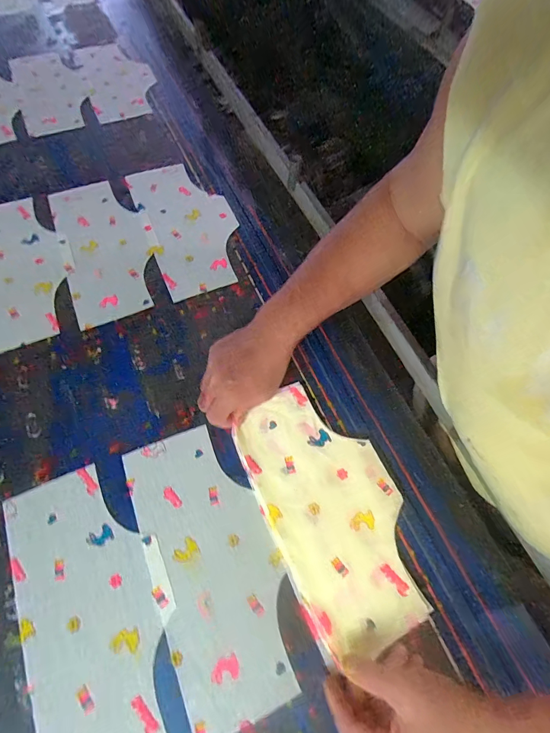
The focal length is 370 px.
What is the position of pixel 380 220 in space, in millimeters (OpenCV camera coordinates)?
(119, -164, 412)

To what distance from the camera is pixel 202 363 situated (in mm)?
532

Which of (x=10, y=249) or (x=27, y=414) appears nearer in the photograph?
(x=27, y=414)

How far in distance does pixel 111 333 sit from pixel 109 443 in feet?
0.561

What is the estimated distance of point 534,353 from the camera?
0.262 meters

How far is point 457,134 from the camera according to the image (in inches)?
10.16

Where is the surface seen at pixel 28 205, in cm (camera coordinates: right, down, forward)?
(-43.5, -28.4, 64.8)

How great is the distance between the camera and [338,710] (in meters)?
0.350

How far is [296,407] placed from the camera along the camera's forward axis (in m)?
0.495

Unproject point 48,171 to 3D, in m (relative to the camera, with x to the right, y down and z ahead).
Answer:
(-0.498, -0.429, 0.807)

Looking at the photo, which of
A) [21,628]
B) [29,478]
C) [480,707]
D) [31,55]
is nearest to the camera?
[480,707]

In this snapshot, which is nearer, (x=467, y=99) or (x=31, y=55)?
(x=467, y=99)

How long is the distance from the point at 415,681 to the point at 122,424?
1.394 ft

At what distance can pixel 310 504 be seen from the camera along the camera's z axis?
442 mm

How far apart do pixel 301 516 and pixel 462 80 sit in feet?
1.390

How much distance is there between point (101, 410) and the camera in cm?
50.0

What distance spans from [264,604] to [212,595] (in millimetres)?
59

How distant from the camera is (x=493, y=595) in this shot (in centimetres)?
43.2

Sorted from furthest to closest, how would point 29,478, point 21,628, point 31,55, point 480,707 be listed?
point 31,55 → point 29,478 → point 21,628 → point 480,707

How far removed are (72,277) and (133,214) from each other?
164 millimetres

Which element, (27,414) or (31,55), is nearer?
(27,414)

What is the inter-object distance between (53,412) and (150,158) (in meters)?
0.688

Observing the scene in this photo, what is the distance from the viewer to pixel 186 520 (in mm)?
442
